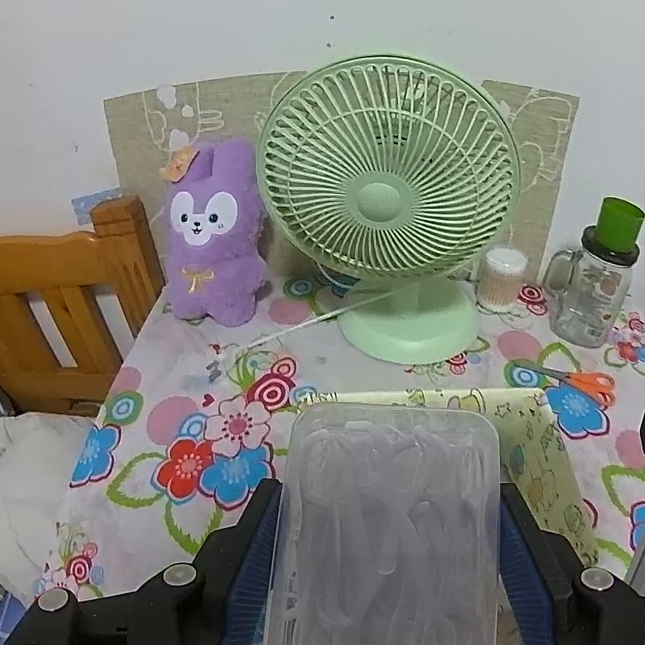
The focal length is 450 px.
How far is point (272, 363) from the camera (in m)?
0.496
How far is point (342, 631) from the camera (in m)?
0.104
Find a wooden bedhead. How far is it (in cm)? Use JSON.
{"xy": [8, 302], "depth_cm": 57.5}
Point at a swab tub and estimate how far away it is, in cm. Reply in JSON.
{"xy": [501, 280], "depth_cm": 53.9}
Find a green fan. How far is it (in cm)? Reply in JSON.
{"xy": [391, 200], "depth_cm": 31.9}
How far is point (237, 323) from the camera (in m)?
0.536
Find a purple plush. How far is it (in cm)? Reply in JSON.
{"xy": [212, 236], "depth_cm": 47.0}
